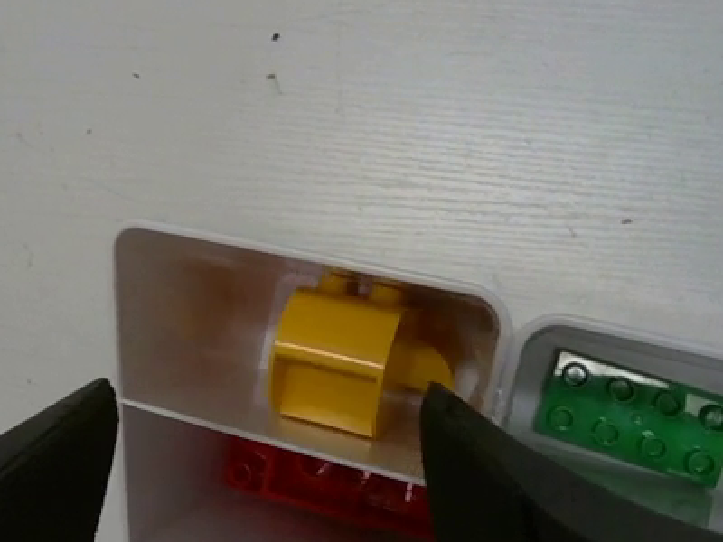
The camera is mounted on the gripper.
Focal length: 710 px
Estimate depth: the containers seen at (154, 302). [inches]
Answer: Looks like 7.4 inches.
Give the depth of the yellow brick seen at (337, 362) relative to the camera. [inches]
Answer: Estimated at 7.5 inches.
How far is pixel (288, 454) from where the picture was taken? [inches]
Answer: Its depth is about 10.1 inches.
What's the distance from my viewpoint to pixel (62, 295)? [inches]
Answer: Somewhere near 12.4 inches.
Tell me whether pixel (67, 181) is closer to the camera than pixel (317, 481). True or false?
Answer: False
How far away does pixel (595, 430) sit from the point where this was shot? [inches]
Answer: 10.0 inches from the camera.
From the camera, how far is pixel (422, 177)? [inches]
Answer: About 11.4 inches.
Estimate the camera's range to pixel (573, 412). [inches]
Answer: Roughly 10.2 inches.
